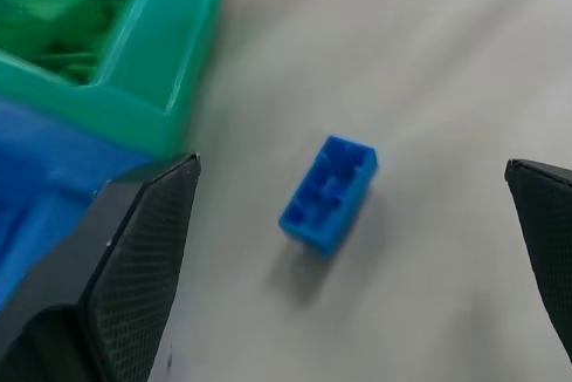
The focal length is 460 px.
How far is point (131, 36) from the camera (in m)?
0.155
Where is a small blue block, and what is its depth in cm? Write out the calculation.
Location: (323, 209)
Endpoints: (304, 243), (358, 144)
Apparent span = sqrt((358 - 304)^2 + (243 - 144)^2) = 113 px
Actual span ≈ 3.5 cm
Depth = focal length * actual span / apparent span = 460 * 3.5 / 113 = 14.2 cm
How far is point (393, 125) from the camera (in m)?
0.162
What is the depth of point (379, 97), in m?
0.172
